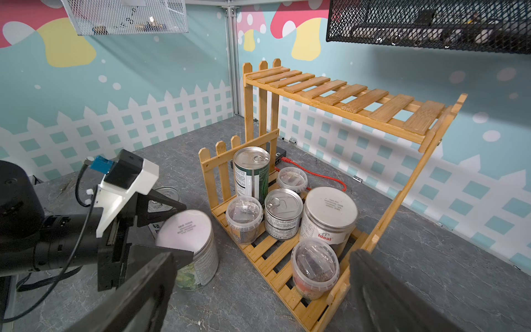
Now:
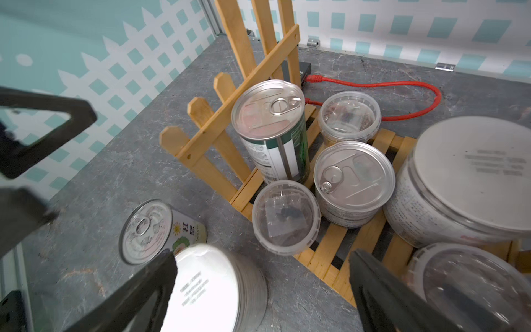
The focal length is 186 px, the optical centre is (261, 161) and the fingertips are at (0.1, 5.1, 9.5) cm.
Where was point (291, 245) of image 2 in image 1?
[243, 223]
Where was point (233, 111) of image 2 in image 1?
[235, 153]
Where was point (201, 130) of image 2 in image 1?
[217, 156]
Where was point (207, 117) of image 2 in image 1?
[222, 151]
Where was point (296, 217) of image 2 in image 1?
[250, 214]
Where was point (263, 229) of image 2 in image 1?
[231, 215]
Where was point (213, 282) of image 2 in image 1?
[198, 227]
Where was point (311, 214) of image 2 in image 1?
[257, 214]
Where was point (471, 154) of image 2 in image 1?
[326, 199]
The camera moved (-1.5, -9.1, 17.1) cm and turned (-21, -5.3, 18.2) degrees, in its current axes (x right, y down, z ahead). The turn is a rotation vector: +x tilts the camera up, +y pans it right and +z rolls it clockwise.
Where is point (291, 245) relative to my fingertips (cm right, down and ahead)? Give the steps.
In image 1: (243, 223)
Lens distortion: small
With the camera's turn undone = (243, 223) rotated by (21, 5.3, -18.2) degrees = (269, 153)
Parallax in y = 153 - 245 = -92 px
Pixels from centre = 153 - 161 = -8 px
Depth = (focal length · move down - pixels from centre · move ahead) / parallax = (186 · (-9.1) - (-8) · 17.1) / (-92) = (-1692.6 - (-136.8)) / (-92) = -1555.8 / (-92) = 16.9 cm
Right of the camera ≈ 2.7 cm
Down from the camera ≈ 7.1 cm
From the fingertips = (right, down, depth) - fingertips = (2.7, 7.1, 16.9) - (0.1, 5.1, 9.5) = (2.6, 2.0, 7.4) cm
Between the fingers? no
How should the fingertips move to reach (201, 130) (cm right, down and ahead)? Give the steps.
In image 1: (217, 156)
Lens distortion: small
With the camera's turn undone = (217, 156) rotated by (21, 5.3, -18.2) degrees = (222, 98)
Parallax in y = 98 - 130 = -32 px
Pixels from centre = 98 - 161 = -63 px
Depth = (focal length · move down - pixels from centre · move ahead) / parallax = (186 · (-9.1) - (-63) · 17.1) / (-32) = (-1692.6 - (-1077.3)) / (-32) = -615.3 / (-32) = 19.2 cm
Right of the camera ≈ -6.2 cm
Down from the camera ≈ -3.0 cm
From the fingertips = (right, down, depth) - fingertips = (-6.2, -3.0, 19.2) - (0.1, 5.1, 9.5) = (-6.3, -8.1, 9.7) cm
Between the fingers? no
